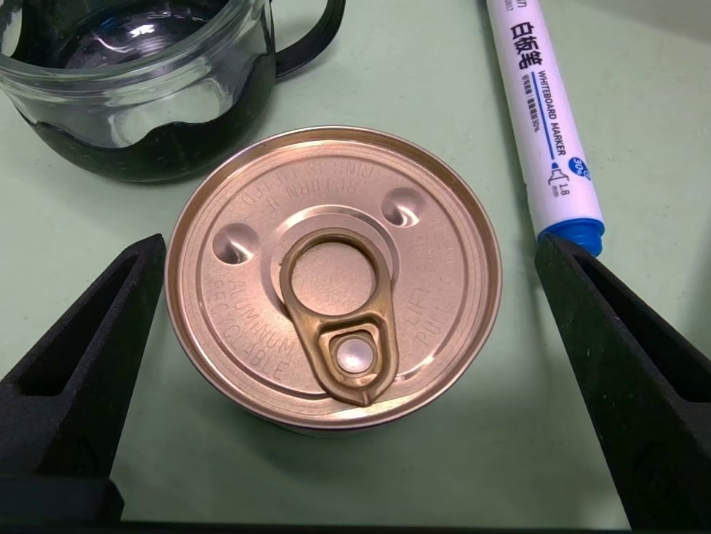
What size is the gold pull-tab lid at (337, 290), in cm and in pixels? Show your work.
Real size ~ 3.5 cm
Opposite edges: (317, 230), (374, 399)
Size in the image = sqrt((374 - 317)**2 + (399 - 230)**2) = 178 px
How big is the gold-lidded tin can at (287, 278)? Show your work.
Real size ~ 6.5 cm
Opposite edges: (166, 278), (500, 278)
Size in the image = 500 - 166 = 334 px
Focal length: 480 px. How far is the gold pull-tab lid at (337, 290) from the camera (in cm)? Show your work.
Distance = focal length * real size / size in the image = 480 * 3.5 / 178 = 9.4 cm
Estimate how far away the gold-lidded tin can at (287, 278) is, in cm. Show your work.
Distance = focal length * real size / size in the image = 480 * 6.5 / 334 = 9.3 cm
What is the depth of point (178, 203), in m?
0.146
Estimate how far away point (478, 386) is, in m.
0.120
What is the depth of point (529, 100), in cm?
13.8
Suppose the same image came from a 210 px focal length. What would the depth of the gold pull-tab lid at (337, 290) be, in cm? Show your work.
Distance = focal length * real size / size in the image = 210 * 3.5 / 178 = 4.1 cm
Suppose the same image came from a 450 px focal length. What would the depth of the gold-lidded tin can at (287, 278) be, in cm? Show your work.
Distance = focal length * real size / size in the image = 450 * 6.5 / 334 = 8.8 cm
